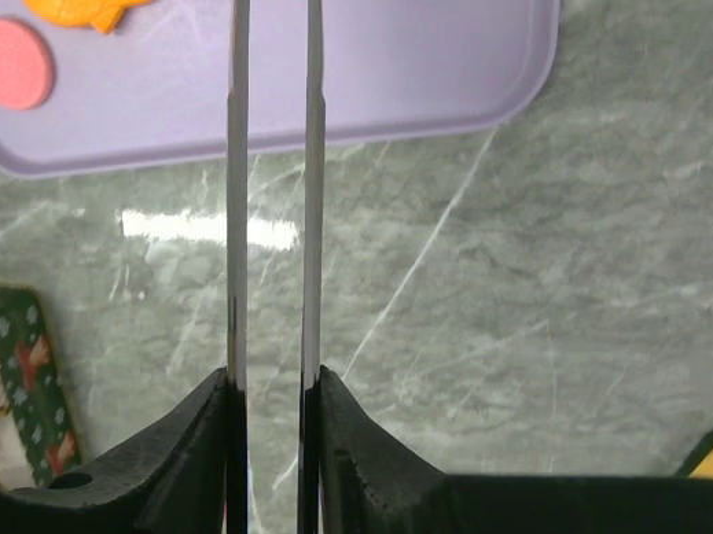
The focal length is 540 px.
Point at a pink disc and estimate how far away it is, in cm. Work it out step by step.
Position in the image: (10, 56)
Edges: (10, 19), (10, 107)
Span in the image = 107 - 19 = 88 px
Actual span ~ 4.3 cm
Depth = focal length * actual span / span in the image = 540 * 4.3 / 88 = 26.4 cm
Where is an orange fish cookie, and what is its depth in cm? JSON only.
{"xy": [70, 8], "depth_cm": 25.6}
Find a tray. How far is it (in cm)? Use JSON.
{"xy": [422, 61], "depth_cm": 25.7}
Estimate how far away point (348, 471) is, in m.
0.082
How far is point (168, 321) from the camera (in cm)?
35.1
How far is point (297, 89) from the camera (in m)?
0.272
